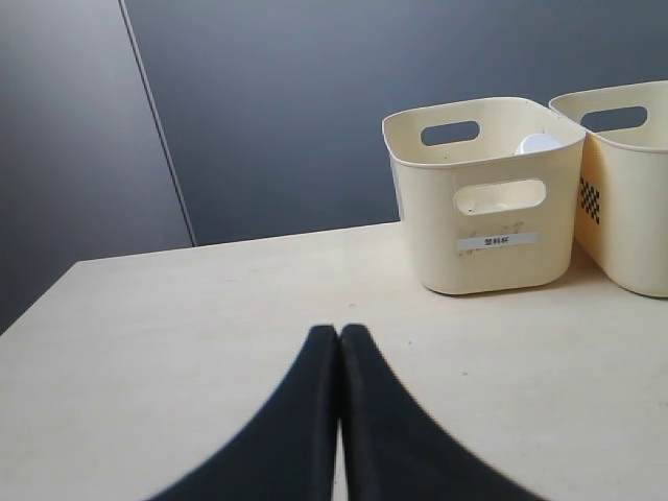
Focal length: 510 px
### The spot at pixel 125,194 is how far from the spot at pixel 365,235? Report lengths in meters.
0.61 meters

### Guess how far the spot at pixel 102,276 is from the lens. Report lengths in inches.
28 inches

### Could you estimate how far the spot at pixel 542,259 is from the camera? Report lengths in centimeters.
51 centimeters

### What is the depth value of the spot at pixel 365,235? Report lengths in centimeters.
70 centimeters

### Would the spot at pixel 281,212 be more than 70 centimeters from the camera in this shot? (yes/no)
yes

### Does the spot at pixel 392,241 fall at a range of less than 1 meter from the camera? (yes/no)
yes

